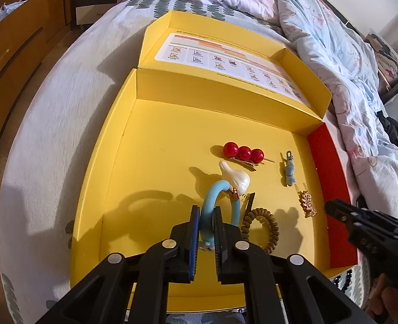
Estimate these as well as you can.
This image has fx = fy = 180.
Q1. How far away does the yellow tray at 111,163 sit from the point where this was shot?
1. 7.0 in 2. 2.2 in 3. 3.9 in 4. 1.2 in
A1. 1

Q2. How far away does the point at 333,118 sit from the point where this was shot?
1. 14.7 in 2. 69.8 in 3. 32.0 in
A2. 1

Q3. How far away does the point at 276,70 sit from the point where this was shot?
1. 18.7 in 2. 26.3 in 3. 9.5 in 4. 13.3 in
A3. 4

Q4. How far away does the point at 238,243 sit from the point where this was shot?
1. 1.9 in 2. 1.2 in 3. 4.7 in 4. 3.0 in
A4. 4

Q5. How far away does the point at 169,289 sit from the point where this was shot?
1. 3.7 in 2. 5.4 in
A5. 2

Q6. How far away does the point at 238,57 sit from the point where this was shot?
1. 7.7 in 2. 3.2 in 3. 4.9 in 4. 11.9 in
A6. 4

